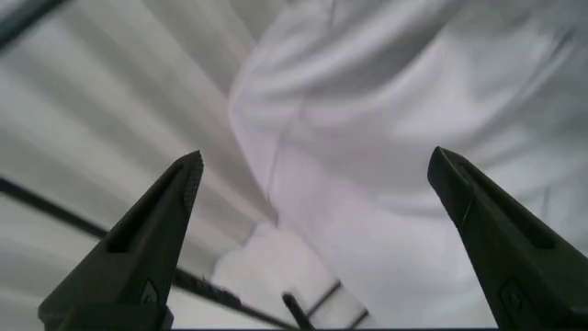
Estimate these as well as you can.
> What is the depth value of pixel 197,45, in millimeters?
Roughly 977 millimeters.
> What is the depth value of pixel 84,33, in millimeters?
Roughly 805 millimeters.
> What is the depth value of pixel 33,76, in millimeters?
Roughly 793 millimeters.
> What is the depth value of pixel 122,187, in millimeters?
Roughly 1063 millimeters.
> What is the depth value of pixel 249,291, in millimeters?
Roughly 1264 millimeters.
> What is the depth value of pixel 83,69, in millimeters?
Roughly 834 millimeters.
